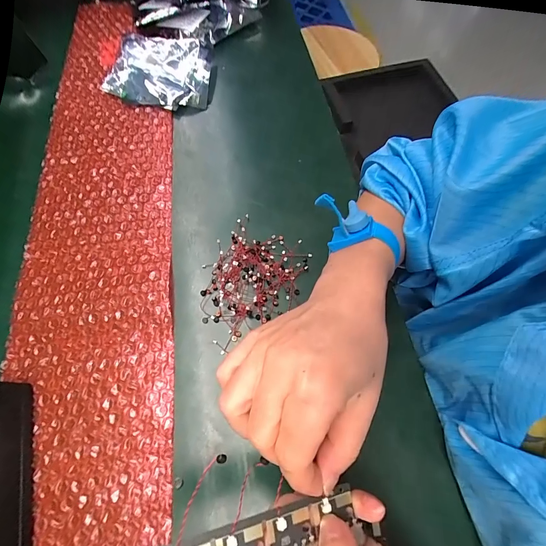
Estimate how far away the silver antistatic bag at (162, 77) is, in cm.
36.8
